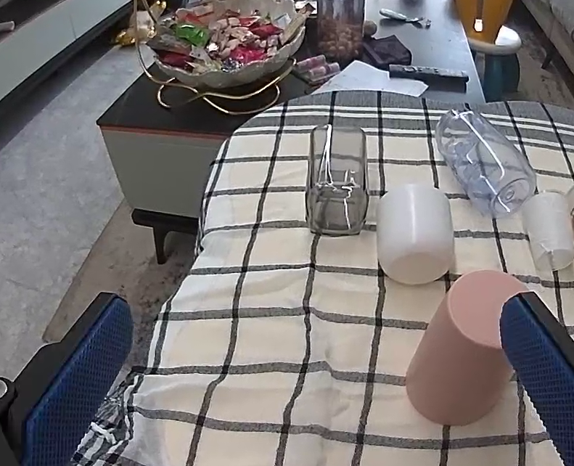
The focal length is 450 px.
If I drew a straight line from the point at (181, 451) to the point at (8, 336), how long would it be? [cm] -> 84.9
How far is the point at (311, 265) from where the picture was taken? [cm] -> 39.8
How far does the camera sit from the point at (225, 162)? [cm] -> 50.4
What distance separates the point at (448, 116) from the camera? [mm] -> 456
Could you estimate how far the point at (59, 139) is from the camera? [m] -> 1.446
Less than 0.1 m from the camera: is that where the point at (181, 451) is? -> No
